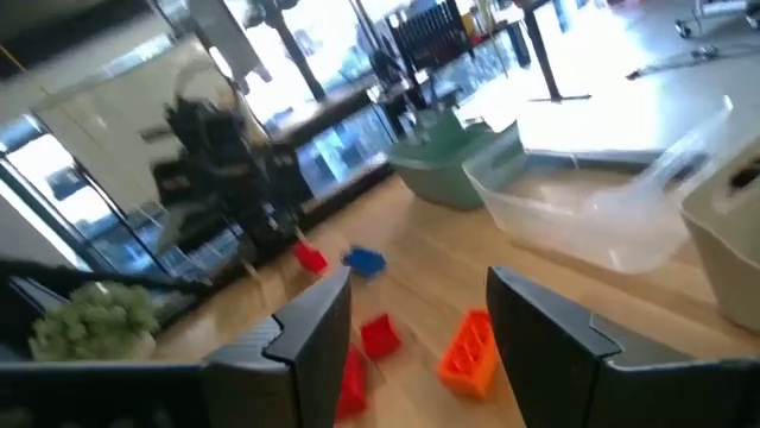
Ignore everything else; how wide is the red block @ (x=381, y=340)?
A) 3.3 cm
B) 1.6 cm
A
What distance is there between the red block @ (x=381, y=340) and the small blue block @ (x=365, y=260)?
A) 57.9 cm
B) 29.9 cm
C) 7.9 cm
D) 15.4 cm
D
The red block @ (x=381, y=340) — depth?
A) 21.6 cm
B) 34.7 cm
B
